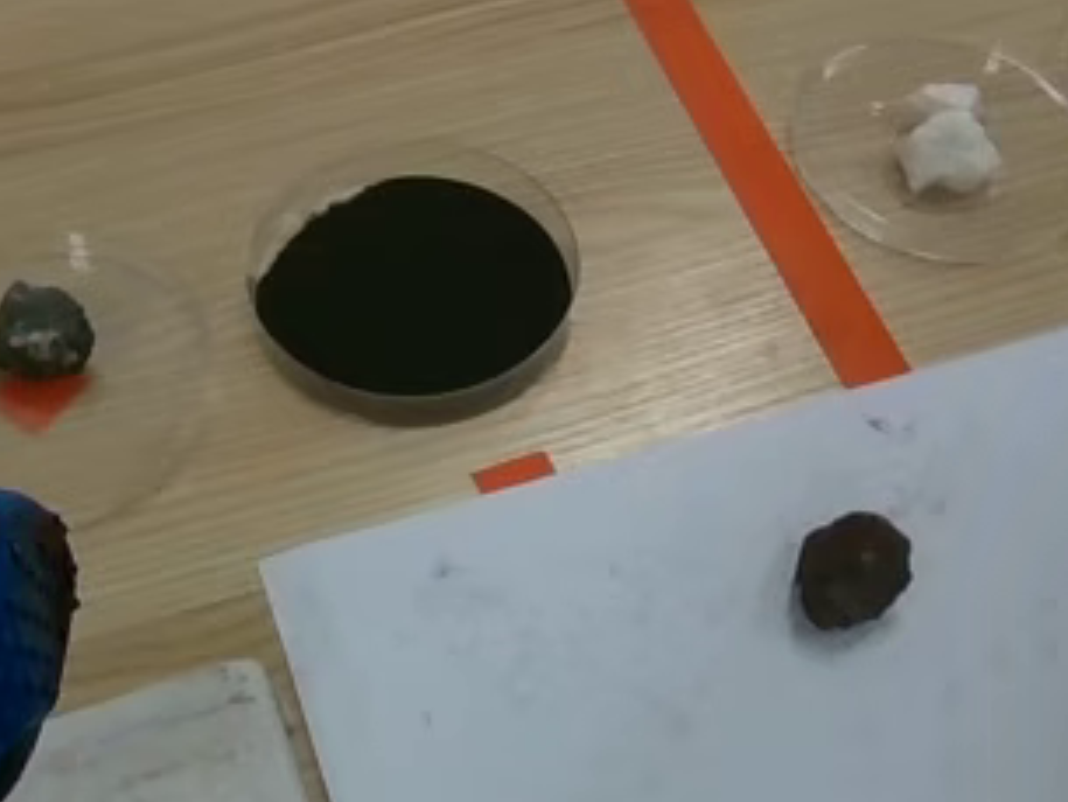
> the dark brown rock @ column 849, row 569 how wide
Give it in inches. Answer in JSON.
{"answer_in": 1.0}
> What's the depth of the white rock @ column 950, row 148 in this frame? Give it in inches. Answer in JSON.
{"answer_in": 15.4}
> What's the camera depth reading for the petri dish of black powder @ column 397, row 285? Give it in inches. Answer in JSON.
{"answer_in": 14.7}
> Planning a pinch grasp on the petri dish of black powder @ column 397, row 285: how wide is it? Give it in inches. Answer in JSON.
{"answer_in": 3.4}
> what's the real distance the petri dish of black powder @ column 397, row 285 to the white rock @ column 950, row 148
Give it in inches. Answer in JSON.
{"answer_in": 6.4}
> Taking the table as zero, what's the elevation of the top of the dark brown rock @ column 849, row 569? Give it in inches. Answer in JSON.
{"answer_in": 0.7}
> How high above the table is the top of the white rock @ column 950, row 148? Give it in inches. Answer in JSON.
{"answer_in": 0.6}
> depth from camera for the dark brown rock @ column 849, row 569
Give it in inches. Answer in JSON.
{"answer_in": 12.5}
